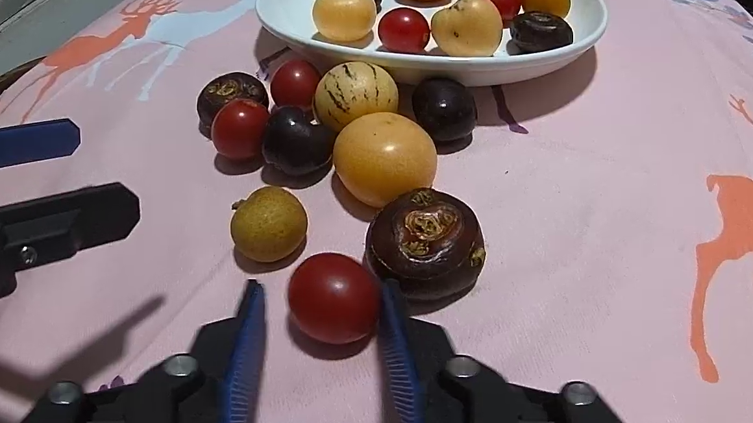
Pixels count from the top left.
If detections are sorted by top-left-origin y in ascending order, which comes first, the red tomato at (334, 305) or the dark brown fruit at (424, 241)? The dark brown fruit.
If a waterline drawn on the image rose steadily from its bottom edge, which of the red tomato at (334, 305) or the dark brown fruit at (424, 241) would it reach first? The red tomato.
